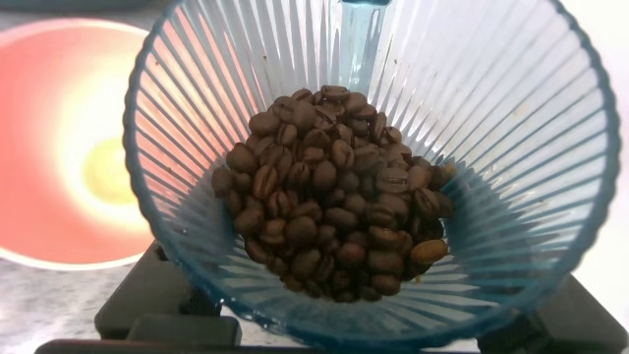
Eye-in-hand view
(1) Which has the larger depth value, the spot at <18, 335> or the spot at <626, 250>?
Solution: The spot at <626, 250> is more distant.
(2) Which has the larger depth value, the spot at <21, 274> or the spot at <148, 18>?
Solution: The spot at <148, 18> is more distant.
(3) Report the depth value at the spot at <92, 88>.
Solution: The camera is 21.8 cm from the spot at <92, 88>.
(4) In three-dimensional space, how far apart are the spot at <626, 250> and the spot at <88, 286>?
Solution: Roughly 48.0 cm in a straight line.
(5) Distance of the spot at <92, 143> from the lens?
Solution: Roughly 23.3 cm.
(6) How far would I have to move to get from the spot at <92, 143> to the spot at <92, 88> in a straight line?
Solution: Just about 4.1 cm.
